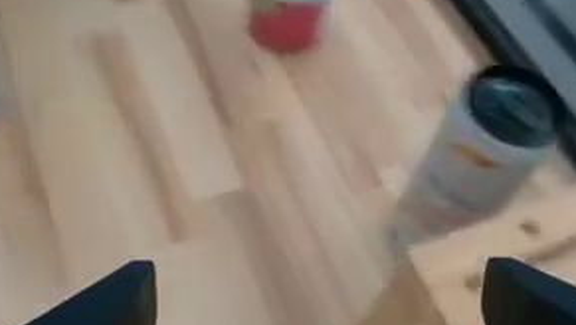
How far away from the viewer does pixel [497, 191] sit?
about 34.5 cm
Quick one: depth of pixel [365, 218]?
about 46.2 cm
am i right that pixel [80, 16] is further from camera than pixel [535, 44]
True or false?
false
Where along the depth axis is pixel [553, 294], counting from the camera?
about 8.9 cm
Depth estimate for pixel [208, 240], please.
about 43.4 cm
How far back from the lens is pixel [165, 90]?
about 50.1 cm
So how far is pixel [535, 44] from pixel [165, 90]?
about 162.1 cm
